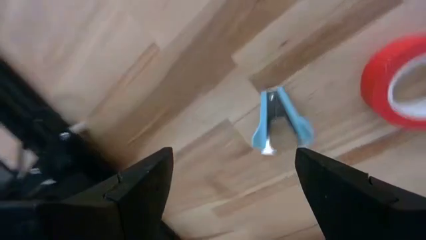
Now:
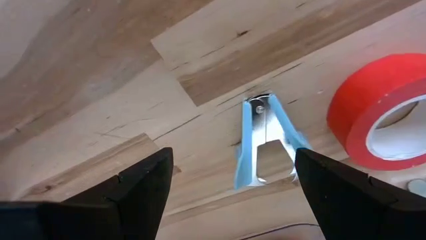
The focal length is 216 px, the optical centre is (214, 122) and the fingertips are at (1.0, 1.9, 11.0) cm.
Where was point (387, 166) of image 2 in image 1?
[417, 126]
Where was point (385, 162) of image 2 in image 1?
[414, 123]
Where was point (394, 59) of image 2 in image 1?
[398, 41]
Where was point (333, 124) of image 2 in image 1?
[363, 95]
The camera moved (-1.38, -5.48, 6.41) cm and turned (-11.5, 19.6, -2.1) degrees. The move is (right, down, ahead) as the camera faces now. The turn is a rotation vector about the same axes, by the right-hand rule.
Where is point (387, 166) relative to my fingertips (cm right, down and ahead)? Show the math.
Same point in image 1: (417, 126)
Lens distortion: small
With the camera's turn undone = (417, 126) rotated by (11.5, -19.6, 2.1) degrees = (310, 90)
Shift in x = 310 - 387 = -77 px
Pixels from centre = 310 - 214 = 96 px
Depth = (focal length × move right - pixels from centre × move ahead) / shift = (216 × (-1.38) - 96 × 6.41) / (-77) = (-298.08 - 615.36) / (-77) = -913.44 / (-77) = 11.9 cm
Right of the camera ≈ 9.7 cm
Down from the camera ≈ 2.5 cm
Offset = (right, down, depth) - fingertips = (9.7, 2.5, 11.9) - (1.0, 1.9, 11.0) = (8.7, 0.6, 0.9) cm
Would the fingertips close on that exact spot? no
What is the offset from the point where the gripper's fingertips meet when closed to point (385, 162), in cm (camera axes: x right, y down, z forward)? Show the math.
Same point in image 1: (414, 123)
Lens distortion: small
With the camera's turn undone = (414, 123) rotated by (11.5, -19.6, 2.1) degrees = (309, 88)
Shift in x = 309 - 385 = -76 px
Pixels from centre = 309 - 214 = 95 px
Depth = (focal length × move right - pixels from centre × move ahead) / shift = (216 × (-1.38) - 95 × 6.41) / (-76) = (-298.08 - 608.95) / (-76) = -907.03 / (-76) = 11.9 cm
Right of the camera ≈ 9.6 cm
Down from the camera ≈ 2.2 cm
Offset = (right, down, depth) - fingertips = (9.6, 2.2, 11.9) - (1.0, 1.9, 11.0) = (8.6, 0.3, 0.9) cm
Would the fingertips close on that exact spot? no
